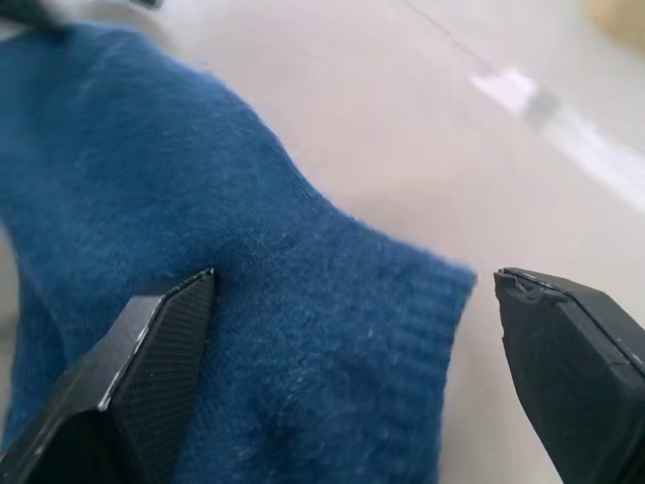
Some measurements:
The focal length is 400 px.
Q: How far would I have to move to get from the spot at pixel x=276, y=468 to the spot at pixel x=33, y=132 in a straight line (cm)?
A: Around 11.6 cm.
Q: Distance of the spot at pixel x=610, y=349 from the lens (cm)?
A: The depth is 6.3 cm.
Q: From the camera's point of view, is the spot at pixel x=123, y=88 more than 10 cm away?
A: yes
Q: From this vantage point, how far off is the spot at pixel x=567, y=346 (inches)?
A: About 2.7 in from the camera.
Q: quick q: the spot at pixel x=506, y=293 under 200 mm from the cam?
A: yes
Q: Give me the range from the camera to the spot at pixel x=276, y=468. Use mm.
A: It's roughly 84 mm from the lens.
